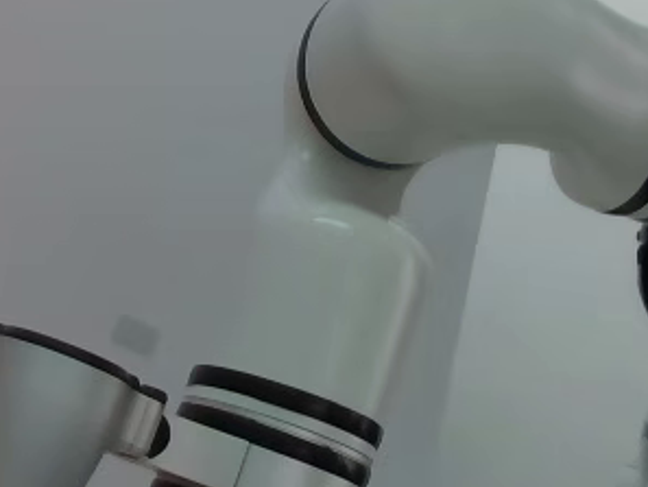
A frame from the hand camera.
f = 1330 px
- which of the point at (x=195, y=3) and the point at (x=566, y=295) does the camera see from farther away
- the point at (x=566, y=295)
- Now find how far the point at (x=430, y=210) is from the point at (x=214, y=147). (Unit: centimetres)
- about 14.1 cm
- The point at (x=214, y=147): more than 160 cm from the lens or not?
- no
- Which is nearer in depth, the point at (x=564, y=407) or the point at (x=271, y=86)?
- the point at (x=271, y=86)
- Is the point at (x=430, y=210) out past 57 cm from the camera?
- yes
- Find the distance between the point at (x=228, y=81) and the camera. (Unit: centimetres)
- about 85.5 cm
